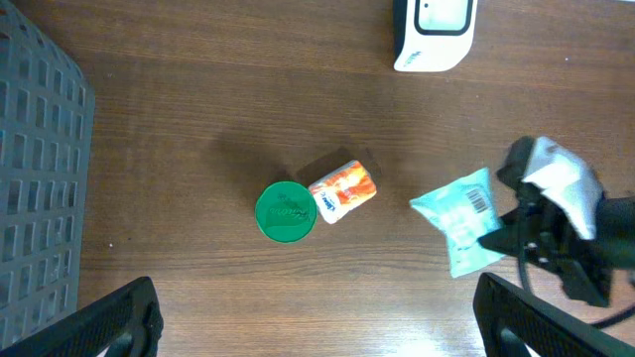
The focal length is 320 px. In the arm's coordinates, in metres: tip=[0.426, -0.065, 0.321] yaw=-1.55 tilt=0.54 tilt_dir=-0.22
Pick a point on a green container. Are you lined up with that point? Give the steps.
Green container: pixel (285, 204)
Where the gripper would land: (284, 226)
Error right in the image ≈ 0.000 m
Error up in the image ≈ 0.023 m
Image right, in the arm's axes = (cos(yaw), sin(yaw)) = (cos(-1.55), sin(-1.55)) = (0.021, -1.000)
Image up, in the arm's axes = (-sin(yaw), cos(yaw)) = (1.000, 0.021)
Move = error right × image right + error up × image up = 0.000 × (0.021, -1.000) + 0.023 × (1.000, 0.021) = (0.023, 0.000) m
Goal = tip + move = (0.426, -0.065) + (0.023, 0.000) = (0.449, -0.065) m
Distance to move = √(0.023² + 0.000²) = 0.023 m
Lined up (within 0.02 m)? 0.023 ≥ 0.02, so no
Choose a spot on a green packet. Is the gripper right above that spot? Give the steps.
Green packet: pixel (457, 207)
Where the gripper would land: (284, 226)
Error right in the image ≈ 0.179 m
Error up in the image ≈ 0.020 m
Image right, in the arm's axes = (cos(yaw), sin(yaw)) = (cos(-1.55), sin(-1.55)) = (0.021, -1.000)
Image up, in the arm's axes = (-sin(yaw), cos(yaw)) = (1.000, 0.021)
Move = error right × image right + error up × image up = 0.179 × (0.021, -1.000) + 0.020 × (1.000, 0.021) = (0.024, -0.179) m
Goal = tip + move = (0.426, -0.065) + (0.024, -0.179) = (0.450, -0.244) m
Distance to move = √(0.024² + (-0.179)²) = 0.181 m
Lined up (within 0.02 m)? 0.181 ≥ 0.02, so no
